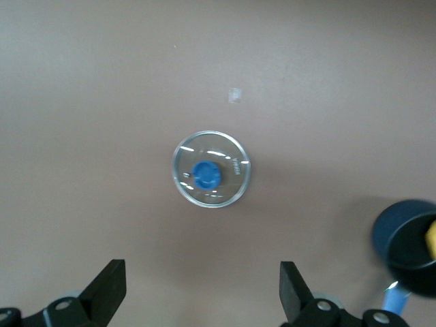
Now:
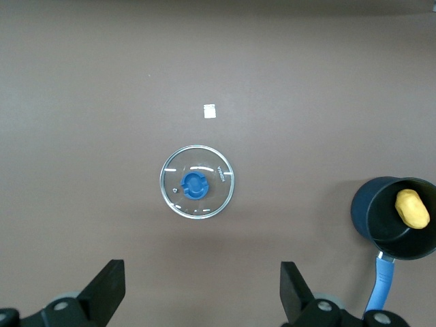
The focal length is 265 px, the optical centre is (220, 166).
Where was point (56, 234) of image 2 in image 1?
[69, 197]
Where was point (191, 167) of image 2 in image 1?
[206, 154]
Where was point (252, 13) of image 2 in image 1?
out of view
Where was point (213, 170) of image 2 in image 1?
[229, 160]
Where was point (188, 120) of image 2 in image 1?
[210, 102]
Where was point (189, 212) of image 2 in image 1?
[198, 199]
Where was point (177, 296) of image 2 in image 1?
[176, 276]
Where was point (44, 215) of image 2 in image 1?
[59, 177]
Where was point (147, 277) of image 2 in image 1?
[149, 253]
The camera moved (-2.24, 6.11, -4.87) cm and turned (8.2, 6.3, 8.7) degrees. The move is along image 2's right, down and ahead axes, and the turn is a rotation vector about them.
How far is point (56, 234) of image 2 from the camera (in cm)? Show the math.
Same point in image 1: (69, 197)
Lens distortion: small
With the camera's turn undone = (69, 197) rotated by (-8.2, -6.3, -8.7) degrees = (32, 268)
Parallax in y = 268 - 234 = 34 px
Pixels from centre = 268 - 166 = 102 px
Depth = (focal length * move down - pixels from centre * move ahead) / parallax = (265 * 6.11 - 102 * (-4.87)) / 34 = (1619.15 - (-496.74)) / 34 = 2115.89 / 34 = 62.2 cm
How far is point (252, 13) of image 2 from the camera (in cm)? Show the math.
Same point in image 1: out of view, so can't triangulate
Depth ≈ 58.7 cm
